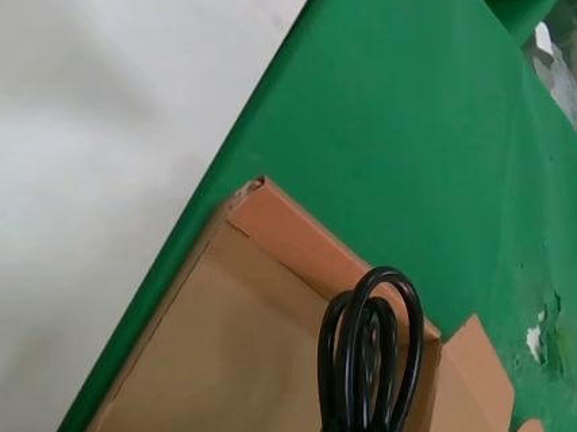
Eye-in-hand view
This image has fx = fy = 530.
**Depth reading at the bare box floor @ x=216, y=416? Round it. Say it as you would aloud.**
Thirty centimetres.

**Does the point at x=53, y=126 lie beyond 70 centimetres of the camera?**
No.

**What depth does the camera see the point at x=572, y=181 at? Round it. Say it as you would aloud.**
Seventy-five centimetres.

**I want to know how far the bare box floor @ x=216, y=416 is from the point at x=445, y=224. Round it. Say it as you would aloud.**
Thirty centimetres.

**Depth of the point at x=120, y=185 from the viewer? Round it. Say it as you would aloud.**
Thirty centimetres.

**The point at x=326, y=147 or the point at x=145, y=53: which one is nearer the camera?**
The point at x=145, y=53.

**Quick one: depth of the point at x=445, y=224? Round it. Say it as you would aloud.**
Fifty-one centimetres.

